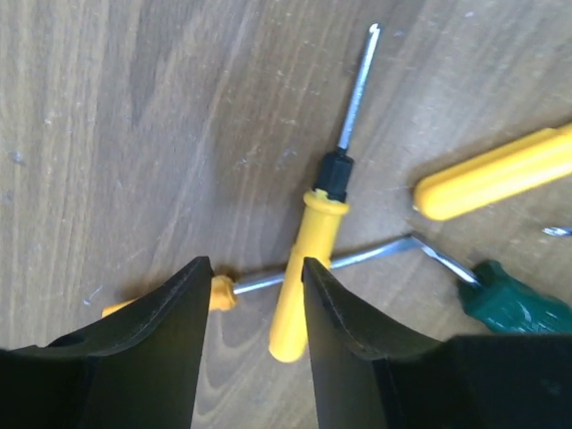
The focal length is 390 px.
Suppose the gripper grabbed at its current spot and missed the green-handled screwdriver at pixel column 524, row 307; from the camera's view, was the green-handled screwdriver at pixel column 524, row 307 to the left or right of the miss?
right
To bring the larger yellow handle at pixel column 504, row 176 and the gripper together by moving only the larger yellow handle at pixel column 504, row 176, which way should it go in the camera view: left or right?
left
Discarding the one that sits higher in the picture, which of the green-handled screwdriver at pixel column 524, row 307 or the larger yellow handle at pixel column 504, row 176 is kept?
the green-handled screwdriver
Suppose the green-handled screwdriver at pixel column 524, row 307 was the goal and the gripper had been traveling to the left as the camera sees it. Has it stopped short or overshot?
overshot
